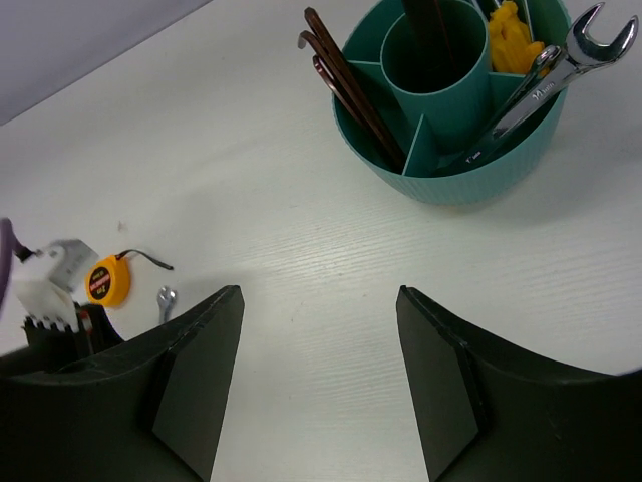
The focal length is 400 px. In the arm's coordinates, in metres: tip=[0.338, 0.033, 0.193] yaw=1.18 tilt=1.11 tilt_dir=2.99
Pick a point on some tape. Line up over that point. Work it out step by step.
Tape: at (108, 281)
Going straight down, the gripper lands at: (422, 308)
Offset right in the picture ≈ -0.354 m
Offset up in the picture ≈ 0.034 m
Picture right, in the arm's axes = (cos(yaw), sin(yaw)) = (cos(1.18), sin(1.18)) = (0.381, 0.925)
Picture up, in the arm's axes = (-sin(yaw), cos(yaw)) = (-0.925, 0.381)
Move = offset right × picture right + offset up × picture up = -0.354 × (0.381, 0.925) + 0.034 × (-0.925, 0.381) = (-0.166, -0.314) m
Target = tip + move = (0.338, 0.033) + (-0.166, -0.314) = (0.172, -0.281) m
Distance to move = √((-0.166)² + (-0.314)²) = 0.355 m
Lined up before the move (within 0.02 m)? 0.355 ≥ 0.02, so no
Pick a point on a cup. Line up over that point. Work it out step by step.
Cup: at (451, 181)
Going straight down, the gripper lands at: (422, 308)
Offset right in the picture ≈ 0.040 m
Offset up in the picture ≈ 0.074 m
Picture right, in the arm's axes = (cos(yaw), sin(yaw)) = (cos(1.18), sin(1.18)) = (0.381, 0.925)
Picture up, in the arm's axes = (-sin(yaw), cos(yaw)) = (-0.925, 0.381)
Move = offset right × picture right + offset up × picture up = 0.040 × (0.381, 0.925) + 0.074 × (-0.925, 0.381) = (-0.053, 0.065) m
Target = tip + move = (0.338, 0.033) + (-0.053, 0.065) = (0.285, 0.098) m
Distance to move = √((-0.053)² + 0.065²) = 0.084 m
Lined up before the move (within 0.02 m)? 0.084 ≥ 0.02, so no
